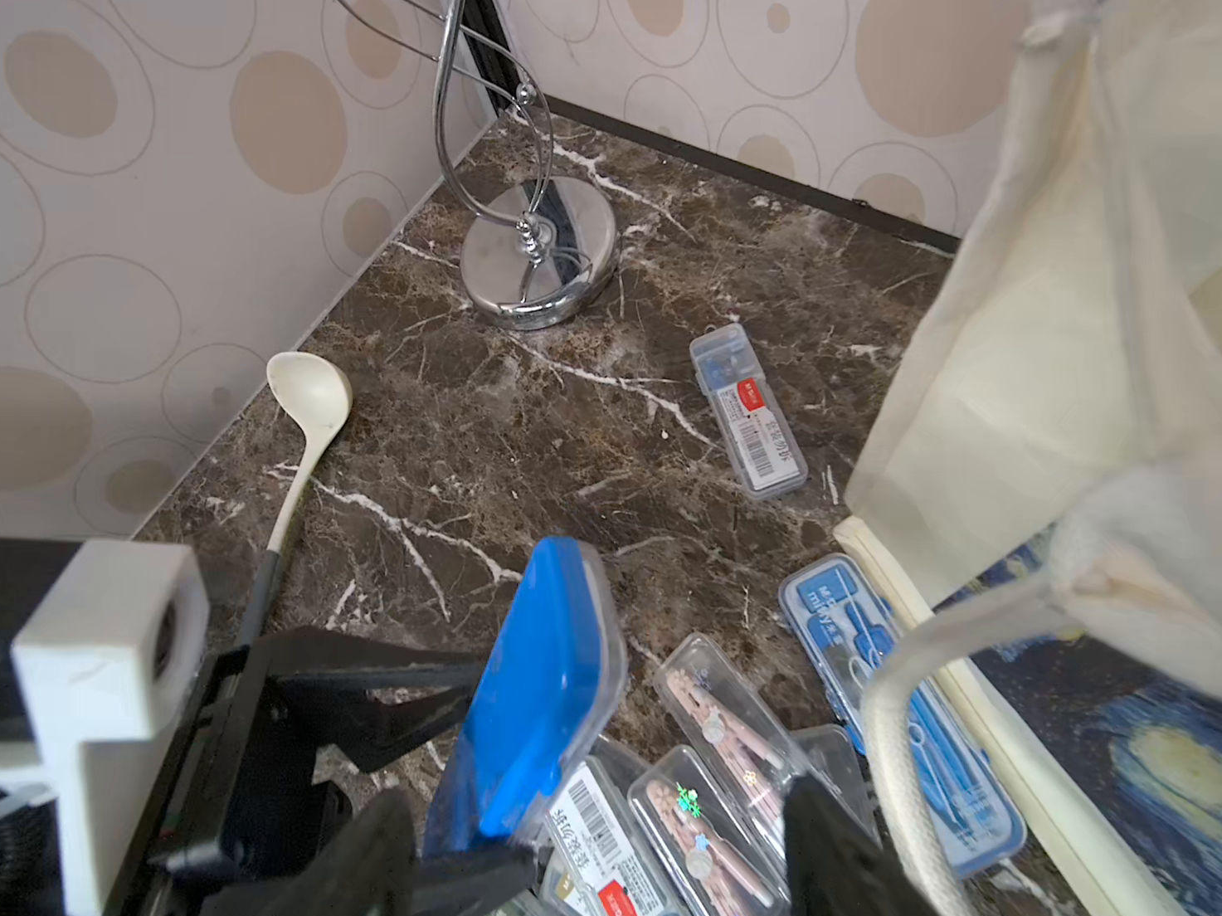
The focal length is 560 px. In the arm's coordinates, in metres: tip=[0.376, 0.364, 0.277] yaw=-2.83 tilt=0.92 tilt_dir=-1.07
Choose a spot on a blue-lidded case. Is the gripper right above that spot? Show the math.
Blue-lidded case: at (551, 689)
Where the gripper would land: (700, 782)
Gap right in the image ~ -0.018 m
Gap up in the image ~ 0.022 m
Image right, in the arm's axes = (cos(yaw), sin(yaw)) = (cos(-2.83), sin(-2.83)) = (-0.952, -0.307)
Image up, in the arm's axes = (-sin(yaw), cos(yaw)) = (0.307, -0.952)
Move = gap right * image right + gap up * image up = -0.018 * (-0.952, -0.307) + 0.022 * (0.307, -0.952) = (0.024, -0.015) m
Target = tip + move = (0.376, 0.364) + (0.024, -0.015) = (0.400, 0.349) m
Distance to move = sqrt(0.024**2 + (-0.015)**2) = 0.028 m
Lined up (within 0.02 m)? 0.028 >= 0.02, so no
